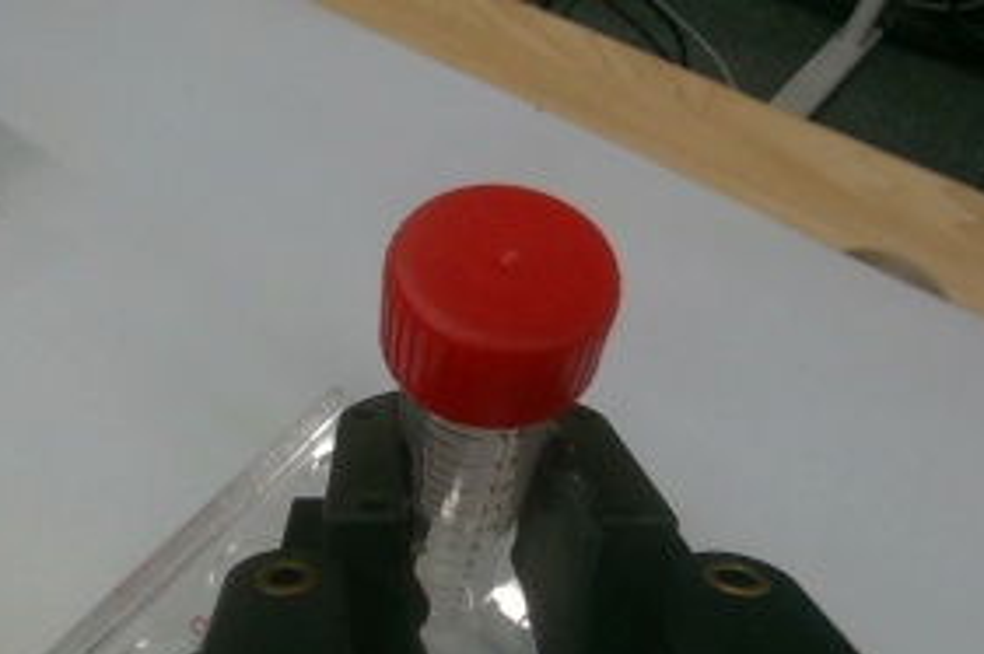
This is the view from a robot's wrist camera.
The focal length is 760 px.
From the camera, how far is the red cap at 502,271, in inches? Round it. Roughly 2 inches.
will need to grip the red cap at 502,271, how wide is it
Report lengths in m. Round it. Around 0.02 metres across.
